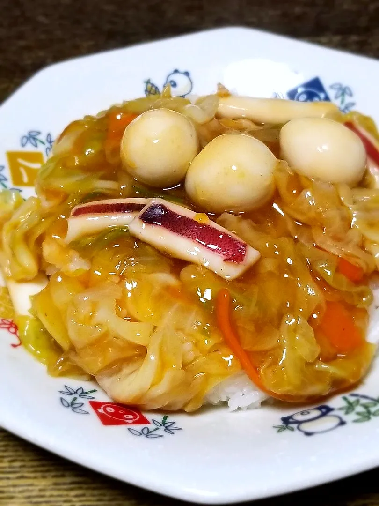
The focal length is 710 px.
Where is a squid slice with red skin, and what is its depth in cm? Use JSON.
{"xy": [193, 239], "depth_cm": 24.1}
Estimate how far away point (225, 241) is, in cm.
23.9
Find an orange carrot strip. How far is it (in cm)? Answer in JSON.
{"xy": [234, 336], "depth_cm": 23.7}
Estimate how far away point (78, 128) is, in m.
0.290
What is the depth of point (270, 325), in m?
0.239
